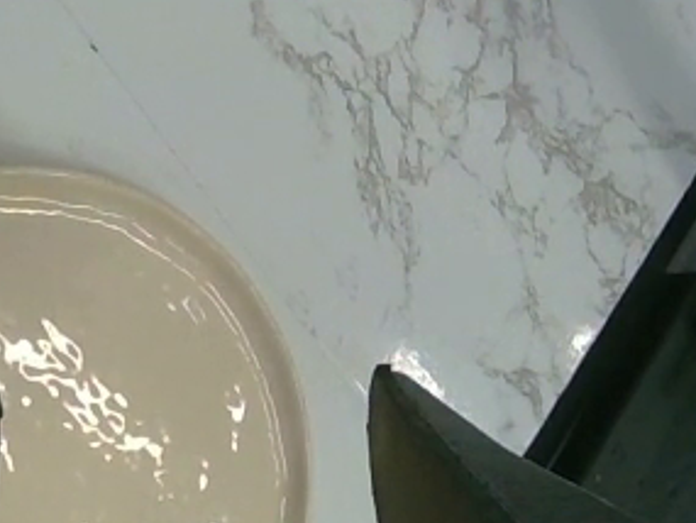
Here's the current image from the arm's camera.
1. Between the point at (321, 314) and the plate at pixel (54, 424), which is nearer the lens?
The plate at pixel (54, 424).
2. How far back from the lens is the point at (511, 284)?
0.430 m.
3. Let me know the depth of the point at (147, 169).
0.306 m.
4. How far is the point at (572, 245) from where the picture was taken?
0.459 m.
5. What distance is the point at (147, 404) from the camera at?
0.305 m.
